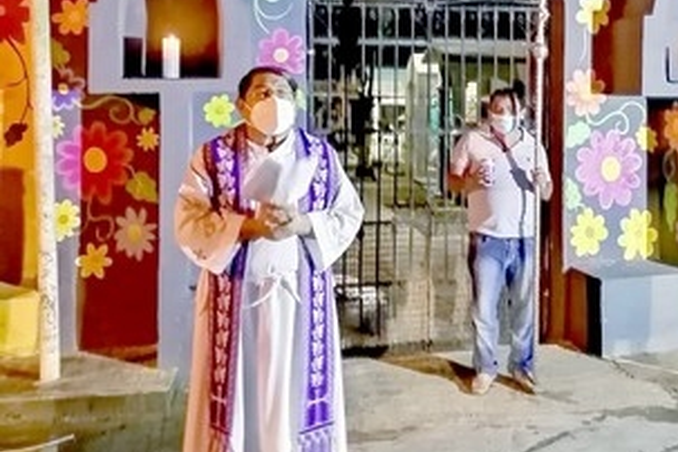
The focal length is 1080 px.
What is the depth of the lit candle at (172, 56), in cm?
710.2
